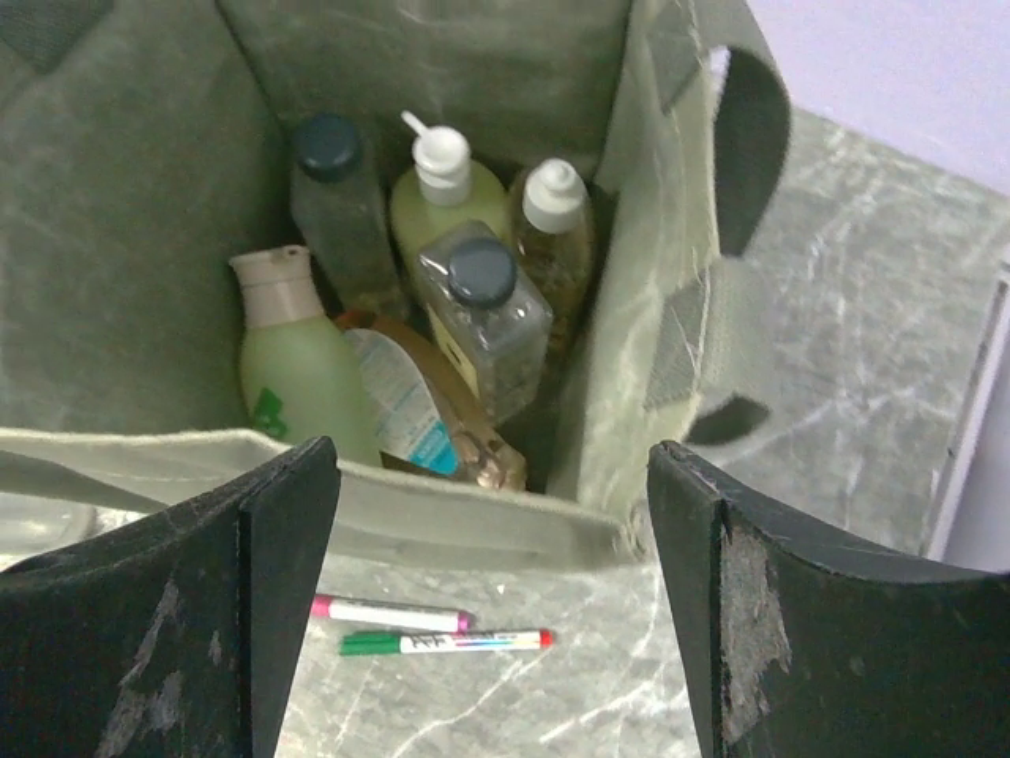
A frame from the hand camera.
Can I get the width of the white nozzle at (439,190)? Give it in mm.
~30 mm
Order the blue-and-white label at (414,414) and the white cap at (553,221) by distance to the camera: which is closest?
The white cap
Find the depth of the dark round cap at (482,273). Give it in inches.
~12.1 in
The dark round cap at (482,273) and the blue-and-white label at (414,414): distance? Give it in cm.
~13.9 cm
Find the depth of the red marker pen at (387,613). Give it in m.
~0.418 m
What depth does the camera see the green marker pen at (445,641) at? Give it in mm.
~413 mm
